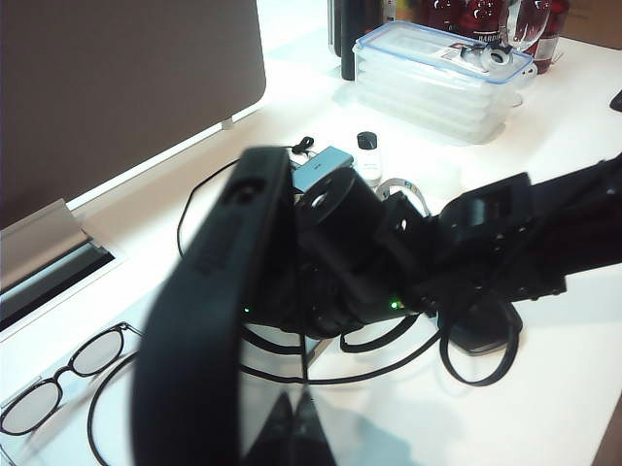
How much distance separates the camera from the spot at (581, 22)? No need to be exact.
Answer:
102 cm
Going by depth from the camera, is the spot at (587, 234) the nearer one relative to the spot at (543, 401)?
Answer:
Yes
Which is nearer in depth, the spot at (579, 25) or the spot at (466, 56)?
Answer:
The spot at (466, 56)
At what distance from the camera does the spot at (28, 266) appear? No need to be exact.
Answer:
60 cm
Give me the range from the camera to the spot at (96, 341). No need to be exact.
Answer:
44 cm
